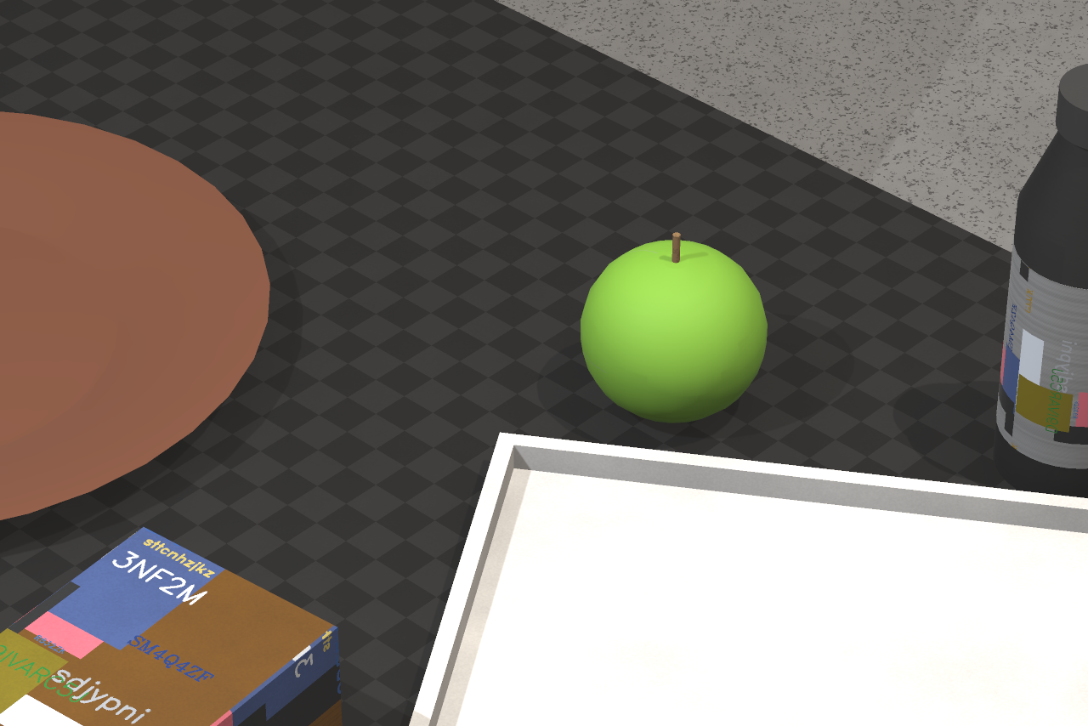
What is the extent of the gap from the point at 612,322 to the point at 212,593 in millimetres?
202

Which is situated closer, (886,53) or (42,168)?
(42,168)

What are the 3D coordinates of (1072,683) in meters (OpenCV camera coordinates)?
(0.157, 0.095, 1.077)

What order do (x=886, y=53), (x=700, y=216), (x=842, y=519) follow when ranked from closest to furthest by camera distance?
(x=842, y=519) < (x=700, y=216) < (x=886, y=53)

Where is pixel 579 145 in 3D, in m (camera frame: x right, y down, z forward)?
(0.013, -0.079, 1.315)

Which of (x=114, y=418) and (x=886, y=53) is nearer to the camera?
(x=114, y=418)

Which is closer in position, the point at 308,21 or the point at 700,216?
the point at 700,216

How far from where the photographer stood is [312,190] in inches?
50.83

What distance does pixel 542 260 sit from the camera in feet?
4.12

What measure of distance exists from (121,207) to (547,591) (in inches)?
9.69

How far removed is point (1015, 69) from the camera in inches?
121.81

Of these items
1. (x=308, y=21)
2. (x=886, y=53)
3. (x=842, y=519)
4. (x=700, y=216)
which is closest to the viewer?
(x=842, y=519)

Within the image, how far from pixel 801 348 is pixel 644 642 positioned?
16.3 cm

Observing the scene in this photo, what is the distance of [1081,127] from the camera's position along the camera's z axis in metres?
1.08

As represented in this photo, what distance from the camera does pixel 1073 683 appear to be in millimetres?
1077

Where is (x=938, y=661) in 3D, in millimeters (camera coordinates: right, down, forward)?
(118, 89, 1084)

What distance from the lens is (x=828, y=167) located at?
130.4 cm

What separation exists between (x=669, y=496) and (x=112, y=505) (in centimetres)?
17.6

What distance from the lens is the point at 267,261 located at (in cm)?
125.6

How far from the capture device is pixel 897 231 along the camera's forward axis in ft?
4.17

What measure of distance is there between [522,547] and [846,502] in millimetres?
104

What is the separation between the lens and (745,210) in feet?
4.21

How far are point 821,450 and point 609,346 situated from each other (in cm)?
7.8
